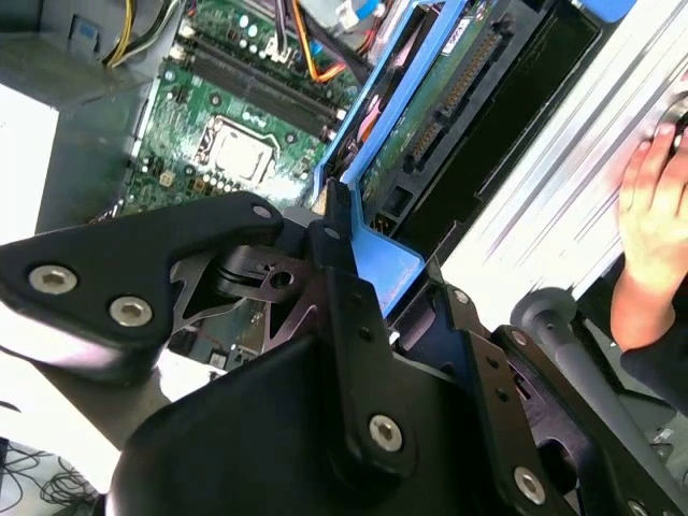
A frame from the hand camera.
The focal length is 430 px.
Estimate the distance from the camera to point (529, 216).
A: 21.1 cm B: 46.4 cm
B
Is point (104, 56) located more distant from the camera compared to point (684, 269)?
A: No B: Yes
A
Which is closer to where the photo was taken from, point (627, 178) or point (460, 214)?
A: point (460, 214) B: point (627, 178)
A
